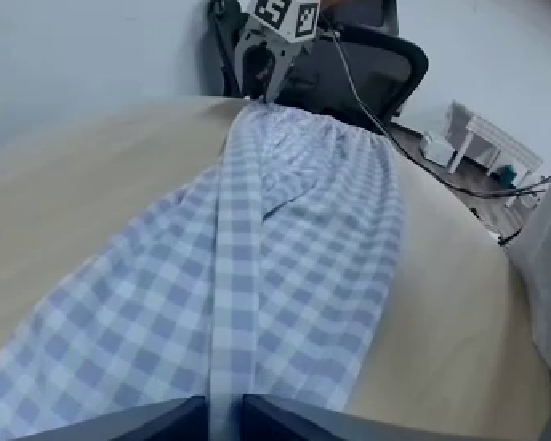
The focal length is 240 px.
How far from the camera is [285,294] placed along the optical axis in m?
0.16

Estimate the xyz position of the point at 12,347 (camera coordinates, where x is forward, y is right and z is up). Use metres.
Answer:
(0.082, -0.164, -0.071)

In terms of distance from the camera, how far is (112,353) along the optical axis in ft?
0.34

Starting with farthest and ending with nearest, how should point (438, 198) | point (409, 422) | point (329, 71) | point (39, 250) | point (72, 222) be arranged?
point (329, 71)
point (438, 198)
point (72, 222)
point (39, 250)
point (409, 422)

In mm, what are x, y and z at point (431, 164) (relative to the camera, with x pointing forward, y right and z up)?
(2653, 1747, 677)

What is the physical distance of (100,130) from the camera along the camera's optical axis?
1.150 ft

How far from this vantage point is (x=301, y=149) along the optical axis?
33.3 cm

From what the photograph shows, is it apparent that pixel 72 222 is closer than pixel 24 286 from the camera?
No

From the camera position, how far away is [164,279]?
0.485ft

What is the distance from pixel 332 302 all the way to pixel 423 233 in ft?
0.53

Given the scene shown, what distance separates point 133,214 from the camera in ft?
0.64

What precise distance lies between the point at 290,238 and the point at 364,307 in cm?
7.8

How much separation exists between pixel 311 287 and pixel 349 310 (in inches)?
1.21

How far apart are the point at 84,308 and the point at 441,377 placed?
0.25m

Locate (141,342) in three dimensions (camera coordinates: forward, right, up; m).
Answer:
(0.112, -0.075, -0.068)

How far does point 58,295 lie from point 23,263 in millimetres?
60

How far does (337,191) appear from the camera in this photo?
271 millimetres

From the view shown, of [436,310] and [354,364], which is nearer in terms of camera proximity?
[354,364]

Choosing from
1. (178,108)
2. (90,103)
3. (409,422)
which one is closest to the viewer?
(409,422)

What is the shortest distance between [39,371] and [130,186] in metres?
0.19

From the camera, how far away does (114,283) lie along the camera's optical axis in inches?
5.41

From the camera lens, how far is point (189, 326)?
127mm

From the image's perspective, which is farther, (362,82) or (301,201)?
(362,82)
